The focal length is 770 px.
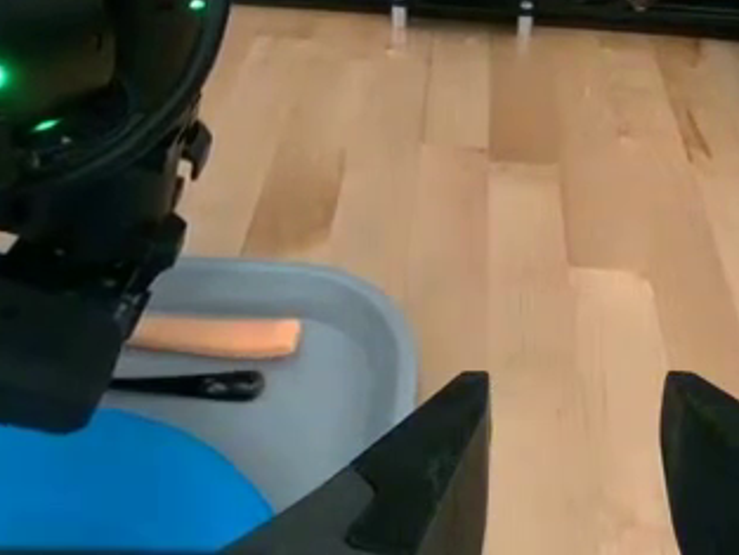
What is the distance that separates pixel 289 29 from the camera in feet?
2.176

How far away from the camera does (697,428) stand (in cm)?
8.1

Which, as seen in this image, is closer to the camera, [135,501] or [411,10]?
[135,501]

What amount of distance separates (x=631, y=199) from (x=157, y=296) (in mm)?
298

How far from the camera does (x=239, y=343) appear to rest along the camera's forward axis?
0.397 meters

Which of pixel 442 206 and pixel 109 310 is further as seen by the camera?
pixel 442 206

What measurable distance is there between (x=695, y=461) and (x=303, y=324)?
0.338m

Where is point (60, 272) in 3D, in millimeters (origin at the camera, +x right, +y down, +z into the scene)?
(-105, -2, 286)

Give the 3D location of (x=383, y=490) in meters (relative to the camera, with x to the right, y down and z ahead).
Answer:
(0.002, 0.020, 0.072)

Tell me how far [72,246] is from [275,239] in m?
0.189

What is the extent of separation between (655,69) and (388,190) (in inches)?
11.13

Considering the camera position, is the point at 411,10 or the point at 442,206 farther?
the point at 411,10

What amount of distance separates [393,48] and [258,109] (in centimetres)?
13.8

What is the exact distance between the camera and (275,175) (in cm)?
51.6

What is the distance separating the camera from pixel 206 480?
324 mm

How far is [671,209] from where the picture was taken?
1.590 ft

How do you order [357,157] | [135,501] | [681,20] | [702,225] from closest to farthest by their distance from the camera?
[135,501] < [702,225] < [357,157] < [681,20]

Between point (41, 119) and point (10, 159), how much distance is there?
13mm

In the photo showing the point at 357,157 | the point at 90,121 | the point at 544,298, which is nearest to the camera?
the point at 90,121

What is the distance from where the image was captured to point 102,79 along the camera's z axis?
221 millimetres

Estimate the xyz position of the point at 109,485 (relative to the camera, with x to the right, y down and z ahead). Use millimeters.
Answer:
(-104, 85, 337)

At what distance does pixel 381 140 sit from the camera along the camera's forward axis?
543mm

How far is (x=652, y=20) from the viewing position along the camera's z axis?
2.153 ft
